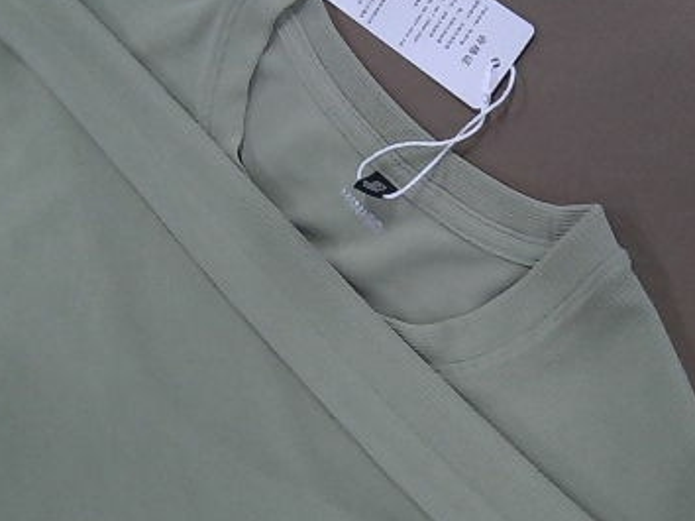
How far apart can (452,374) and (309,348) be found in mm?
66

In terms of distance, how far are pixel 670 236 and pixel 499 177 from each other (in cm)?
7.1

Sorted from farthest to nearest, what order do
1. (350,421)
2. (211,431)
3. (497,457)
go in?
(211,431) → (350,421) → (497,457)

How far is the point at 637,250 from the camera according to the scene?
1.106 ft

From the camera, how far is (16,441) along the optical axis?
1.526 feet

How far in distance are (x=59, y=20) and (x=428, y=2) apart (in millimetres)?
195

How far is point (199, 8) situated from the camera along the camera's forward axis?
0.424 m

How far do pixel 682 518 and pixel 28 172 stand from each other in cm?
34.4

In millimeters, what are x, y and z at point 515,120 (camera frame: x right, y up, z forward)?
(67, 56, 360)

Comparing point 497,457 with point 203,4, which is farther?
point 203,4

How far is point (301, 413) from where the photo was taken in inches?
15.56

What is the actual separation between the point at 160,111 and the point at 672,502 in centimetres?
28.1

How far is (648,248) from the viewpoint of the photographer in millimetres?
335

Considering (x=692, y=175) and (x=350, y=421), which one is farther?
(x=350, y=421)

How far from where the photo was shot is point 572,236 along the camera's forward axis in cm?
34.8

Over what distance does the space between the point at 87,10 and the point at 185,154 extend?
0.309 feet

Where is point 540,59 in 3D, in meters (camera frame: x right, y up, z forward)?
(0.077, 0.080, 0.355)

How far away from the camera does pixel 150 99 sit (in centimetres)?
43.4

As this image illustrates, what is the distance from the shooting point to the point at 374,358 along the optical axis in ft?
1.246

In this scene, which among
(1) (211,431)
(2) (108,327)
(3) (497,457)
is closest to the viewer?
(3) (497,457)

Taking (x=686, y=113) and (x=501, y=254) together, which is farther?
(x=501, y=254)

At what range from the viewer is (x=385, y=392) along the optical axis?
0.377m

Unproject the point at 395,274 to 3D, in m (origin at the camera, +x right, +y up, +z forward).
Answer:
(0.020, -0.006, 0.377)
